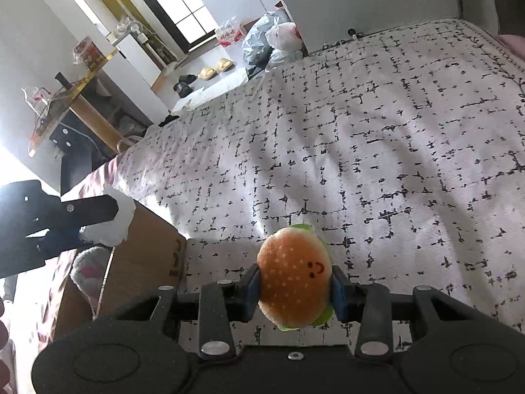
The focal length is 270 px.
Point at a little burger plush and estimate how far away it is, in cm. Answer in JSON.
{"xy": [295, 264], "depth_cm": 11.8}
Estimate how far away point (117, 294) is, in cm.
19.7
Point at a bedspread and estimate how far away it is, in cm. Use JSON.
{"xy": [424, 150], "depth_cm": 24.9}
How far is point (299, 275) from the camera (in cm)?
11.6
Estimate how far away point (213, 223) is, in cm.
31.5
